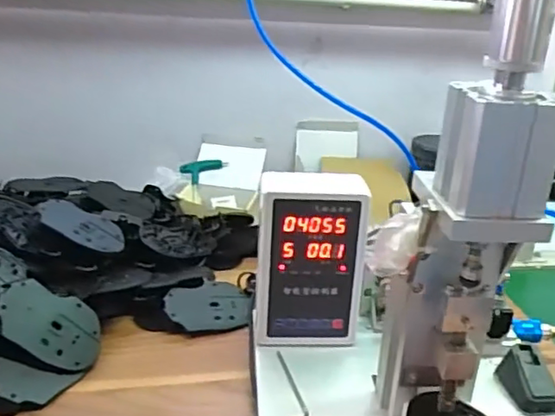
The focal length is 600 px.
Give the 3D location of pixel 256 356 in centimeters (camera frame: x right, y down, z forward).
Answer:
(-2.2, 15.6, 62.8)

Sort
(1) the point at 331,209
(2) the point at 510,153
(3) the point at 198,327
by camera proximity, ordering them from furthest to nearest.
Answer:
(3) the point at 198,327
(1) the point at 331,209
(2) the point at 510,153

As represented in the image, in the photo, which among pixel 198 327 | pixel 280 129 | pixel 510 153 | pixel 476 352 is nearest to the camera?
pixel 510 153

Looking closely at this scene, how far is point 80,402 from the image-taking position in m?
0.588

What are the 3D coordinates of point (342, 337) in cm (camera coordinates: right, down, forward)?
(7.0, 14.0, 64.6)

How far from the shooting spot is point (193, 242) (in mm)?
836

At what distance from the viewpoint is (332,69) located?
1095 millimetres

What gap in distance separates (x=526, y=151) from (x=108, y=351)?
1.576ft

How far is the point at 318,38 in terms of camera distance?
1.064 metres

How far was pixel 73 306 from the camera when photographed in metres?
0.642

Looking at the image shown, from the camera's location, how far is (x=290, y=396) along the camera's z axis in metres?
0.575

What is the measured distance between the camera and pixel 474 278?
44.2 centimetres

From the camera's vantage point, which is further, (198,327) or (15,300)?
(198,327)

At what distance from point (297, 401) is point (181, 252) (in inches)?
11.93

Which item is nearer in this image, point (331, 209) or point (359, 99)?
point (331, 209)

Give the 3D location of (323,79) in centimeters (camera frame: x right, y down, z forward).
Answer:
(8.4, -23.6, 109.7)

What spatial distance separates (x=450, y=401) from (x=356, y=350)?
16.7cm

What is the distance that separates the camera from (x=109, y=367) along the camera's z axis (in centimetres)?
64.0

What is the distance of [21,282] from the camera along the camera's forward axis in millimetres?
632

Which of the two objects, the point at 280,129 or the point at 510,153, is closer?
the point at 510,153

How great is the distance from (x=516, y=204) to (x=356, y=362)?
294 mm

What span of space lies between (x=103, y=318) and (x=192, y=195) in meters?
0.402

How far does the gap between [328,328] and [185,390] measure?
0.162m
